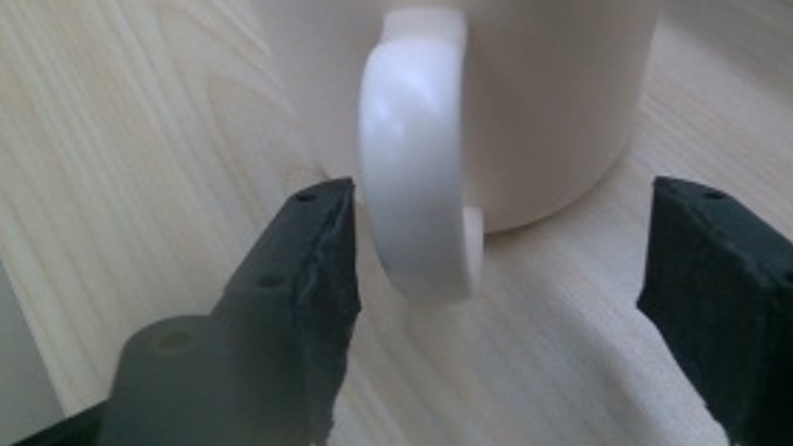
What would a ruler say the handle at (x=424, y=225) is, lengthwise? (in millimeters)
44 mm, roughly.
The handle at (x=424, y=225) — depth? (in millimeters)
It's roughly 82 mm from the lens.
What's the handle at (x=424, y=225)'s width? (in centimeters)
That'd be about 1.4 cm.
